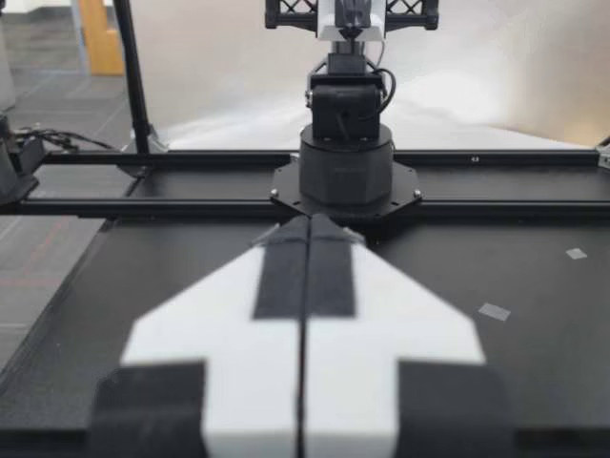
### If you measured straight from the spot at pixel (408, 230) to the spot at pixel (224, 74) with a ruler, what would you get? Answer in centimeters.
41.0 cm.

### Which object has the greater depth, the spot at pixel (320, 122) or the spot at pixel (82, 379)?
The spot at pixel (320, 122).

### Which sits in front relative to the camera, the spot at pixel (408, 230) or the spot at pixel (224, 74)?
The spot at pixel (408, 230).

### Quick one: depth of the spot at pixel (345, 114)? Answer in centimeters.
72.8 cm.

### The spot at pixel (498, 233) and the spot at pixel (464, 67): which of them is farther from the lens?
The spot at pixel (464, 67).

